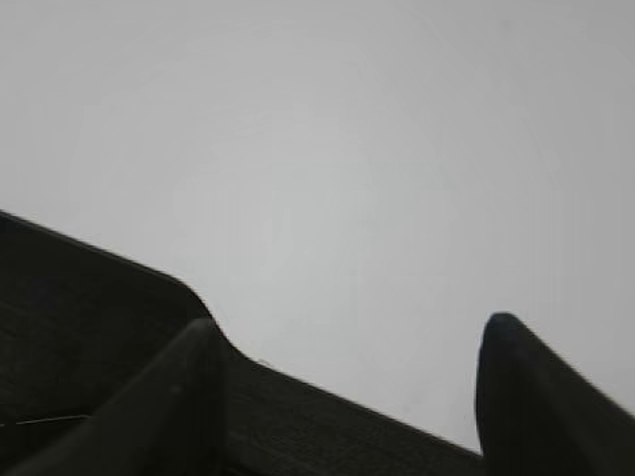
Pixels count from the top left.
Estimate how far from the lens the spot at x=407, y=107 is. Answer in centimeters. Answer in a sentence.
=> The spot at x=407, y=107 has a depth from the camera of 36.0 cm.
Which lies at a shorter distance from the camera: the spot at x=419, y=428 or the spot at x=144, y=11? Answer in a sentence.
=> Of the spot at x=144, y=11 and the spot at x=419, y=428, the one nearer the lens is the spot at x=419, y=428.
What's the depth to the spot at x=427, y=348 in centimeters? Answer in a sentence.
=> The z-distance from the camera to the spot at x=427, y=348 is 31.3 cm.
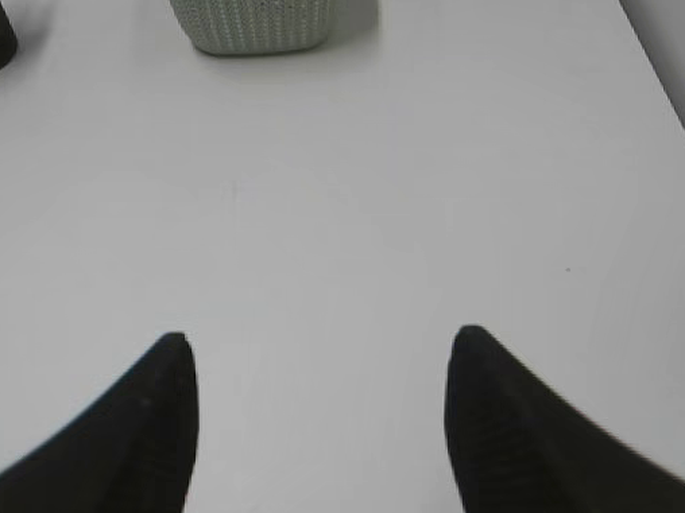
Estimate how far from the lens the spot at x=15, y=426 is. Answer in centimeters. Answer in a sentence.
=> The spot at x=15, y=426 has a depth from the camera of 35.3 cm.
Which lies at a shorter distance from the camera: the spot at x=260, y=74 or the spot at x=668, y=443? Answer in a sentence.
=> Of the spot at x=668, y=443 and the spot at x=260, y=74, the one nearer the lens is the spot at x=668, y=443.
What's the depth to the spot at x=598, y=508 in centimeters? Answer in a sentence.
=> The z-distance from the camera to the spot at x=598, y=508 is 6.9 cm.
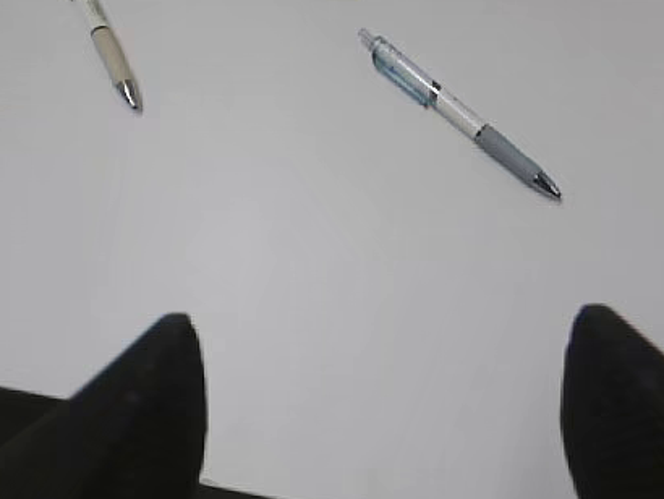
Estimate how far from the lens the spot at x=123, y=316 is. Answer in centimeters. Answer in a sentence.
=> The spot at x=123, y=316 has a depth from the camera of 40.9 cm.
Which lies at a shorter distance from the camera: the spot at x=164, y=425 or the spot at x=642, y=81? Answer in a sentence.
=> Of the spot at x=642, y=81 and the spot at x=164, y=425, the one nearer the lens is the spot at x=164, y=425.
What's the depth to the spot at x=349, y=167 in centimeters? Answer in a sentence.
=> The z-distance from the camera to the spot at x=349, y=167 is 42.6 cm.
